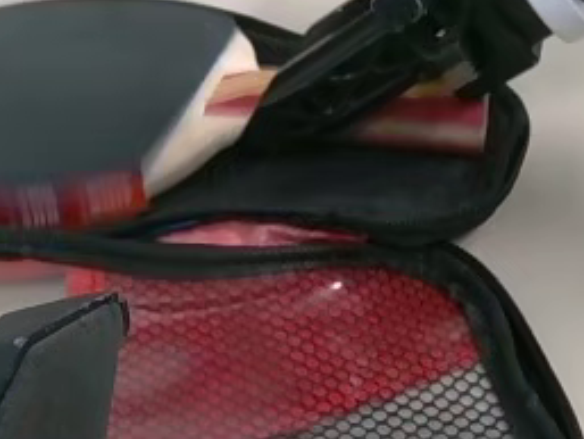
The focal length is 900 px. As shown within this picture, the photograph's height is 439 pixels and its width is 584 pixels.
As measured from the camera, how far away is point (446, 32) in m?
0.275

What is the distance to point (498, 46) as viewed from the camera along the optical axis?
27.6 centimetres

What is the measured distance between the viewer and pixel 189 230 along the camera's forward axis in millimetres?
275

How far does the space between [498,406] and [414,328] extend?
34mm

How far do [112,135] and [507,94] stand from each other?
13.9 centimetres

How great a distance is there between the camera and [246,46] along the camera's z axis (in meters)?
0.350

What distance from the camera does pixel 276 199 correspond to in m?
0.300

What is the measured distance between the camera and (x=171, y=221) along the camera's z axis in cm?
28.4

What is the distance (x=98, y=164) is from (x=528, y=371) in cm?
15.3

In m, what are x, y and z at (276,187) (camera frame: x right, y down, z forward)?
(-0.005, -0.010, 0.306)

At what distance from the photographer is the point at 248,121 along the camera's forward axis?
313 millimetres

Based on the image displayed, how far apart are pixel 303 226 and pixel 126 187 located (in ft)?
0.206

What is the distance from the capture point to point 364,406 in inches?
8.97

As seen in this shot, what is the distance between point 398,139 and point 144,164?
0.087 metres

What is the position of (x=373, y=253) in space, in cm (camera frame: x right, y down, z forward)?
(2.4, 1.0, 26.0)

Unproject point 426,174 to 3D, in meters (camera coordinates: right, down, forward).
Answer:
(0.045, -0.015, 0.301)

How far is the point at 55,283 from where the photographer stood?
0.284 metres
